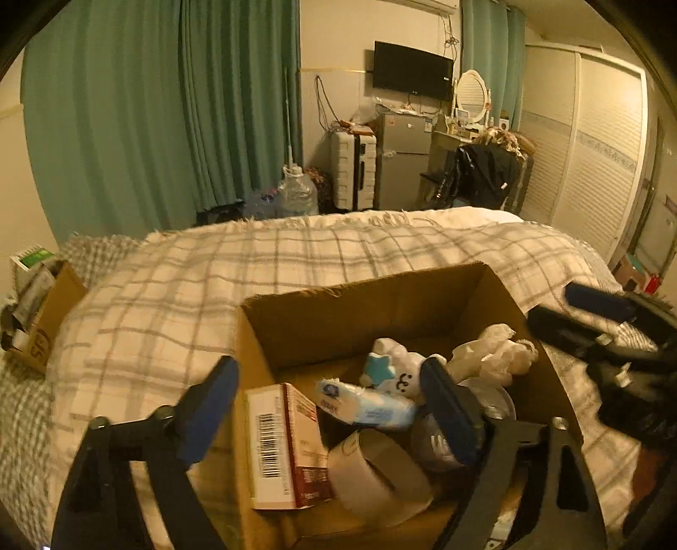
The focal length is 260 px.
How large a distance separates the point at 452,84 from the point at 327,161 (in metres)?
1.378

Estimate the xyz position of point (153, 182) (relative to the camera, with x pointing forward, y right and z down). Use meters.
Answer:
(1.166, -1.012, -0.616)

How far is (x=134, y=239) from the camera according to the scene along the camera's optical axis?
448 millimetres

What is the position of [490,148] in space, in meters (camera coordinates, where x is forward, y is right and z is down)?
(1.033, 0.859, -0.749)

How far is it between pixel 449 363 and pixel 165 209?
1696 mm

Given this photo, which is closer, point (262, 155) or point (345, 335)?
point (345, 335)

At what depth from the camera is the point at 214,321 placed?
0.265 meters

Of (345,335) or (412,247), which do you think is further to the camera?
(412,247)

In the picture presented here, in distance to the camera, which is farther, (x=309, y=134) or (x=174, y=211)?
(x=309, y=134)

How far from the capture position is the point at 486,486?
0.134ft

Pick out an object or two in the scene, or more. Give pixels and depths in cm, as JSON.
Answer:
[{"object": "white plush", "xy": [398, 372], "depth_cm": 21.0}, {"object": "red-and-white carton", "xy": [288, 444], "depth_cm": 11.7}, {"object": "open cardboard box", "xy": [372, 305], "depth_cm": 21.1}]

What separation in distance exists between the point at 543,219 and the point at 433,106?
4.942 ft

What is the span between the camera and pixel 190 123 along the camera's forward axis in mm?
1519

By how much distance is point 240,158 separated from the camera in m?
1.874

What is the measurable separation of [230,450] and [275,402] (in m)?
0.100

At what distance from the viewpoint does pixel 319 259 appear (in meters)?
0.362

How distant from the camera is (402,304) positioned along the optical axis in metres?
0.219

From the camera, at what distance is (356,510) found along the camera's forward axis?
0.116 m
